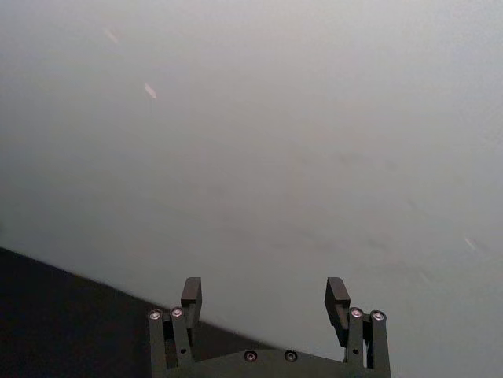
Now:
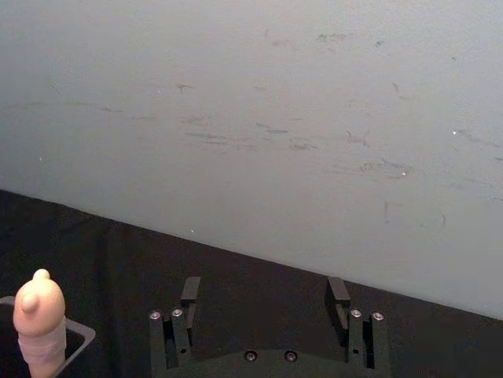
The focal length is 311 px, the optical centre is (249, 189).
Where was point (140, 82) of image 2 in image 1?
[184, 185]
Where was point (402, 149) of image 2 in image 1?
[421, 255]
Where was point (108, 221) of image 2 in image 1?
[147, 304]
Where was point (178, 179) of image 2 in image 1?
[212, 269]
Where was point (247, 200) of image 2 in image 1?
[276, 293]
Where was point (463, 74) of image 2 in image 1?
[470, 193]
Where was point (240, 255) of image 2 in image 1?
[269, 347]
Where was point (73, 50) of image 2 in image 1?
[131, 157]
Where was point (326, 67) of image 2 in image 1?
[345, 181]
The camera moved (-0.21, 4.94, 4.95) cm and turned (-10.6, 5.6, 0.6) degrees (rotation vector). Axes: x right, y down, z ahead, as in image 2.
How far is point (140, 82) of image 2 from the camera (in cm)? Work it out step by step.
Same point in image 1: (184, 185)
Lens distortion: small
Corrected for the turn = (184, 185) rotated by (10.6, -5.6, -0.6) degrees = (149, 127)
Disparity in y = 127 - 82 = 45 px
Pixels from centre = 127 - 189 = -62 px
Depth = (focal length * move down - pixels from centre * move ahead) / disparity = (311 * 4.94 - (-62) * 4.95) / 45 = (1536.34 - (-306.9)) / 45 = 1843.24 / 45 = 41.0 cm
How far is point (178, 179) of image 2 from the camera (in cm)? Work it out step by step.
Same point in image 1: (212, 269)
Lens distortion: small
Corrected for the turn = (212, 269) rotated by (10.6, -5.6, -0.6) degrees = (183, 211)
Disparity in y = 211 - 179 = 32 px
Pixels from centre = 211 - 189 = 22 px
Depth = (focal length * move down - pixels from centre * move ahead) / disparity = (311 * 4.94 - 22 * 4.95) / 32 = (1536.34 - 108.9) / 32 = 1427.44 / 32 = 44.6 cm
